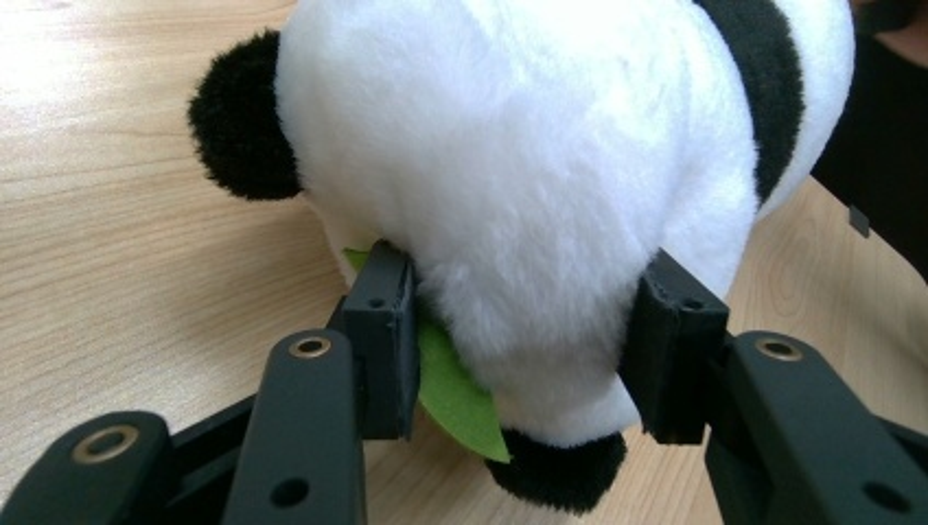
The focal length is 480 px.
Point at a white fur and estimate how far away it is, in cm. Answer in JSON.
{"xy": [517, 132], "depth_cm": 7.7}
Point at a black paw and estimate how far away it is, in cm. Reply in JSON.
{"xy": [552, 475], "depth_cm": 9.9}
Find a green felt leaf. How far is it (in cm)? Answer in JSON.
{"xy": [456, 401], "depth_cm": 9.0}
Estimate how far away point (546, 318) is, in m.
0.08
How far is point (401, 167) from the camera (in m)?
0.08
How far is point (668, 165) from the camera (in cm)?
8.6
